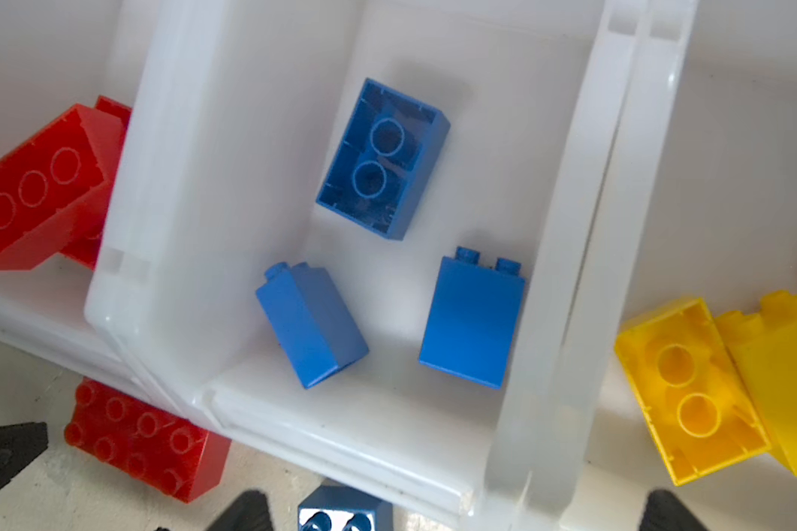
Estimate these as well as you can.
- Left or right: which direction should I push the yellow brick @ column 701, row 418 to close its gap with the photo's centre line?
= left
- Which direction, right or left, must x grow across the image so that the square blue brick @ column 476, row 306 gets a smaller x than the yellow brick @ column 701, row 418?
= right
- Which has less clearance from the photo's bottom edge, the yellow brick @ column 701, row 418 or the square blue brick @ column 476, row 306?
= the yellow brick
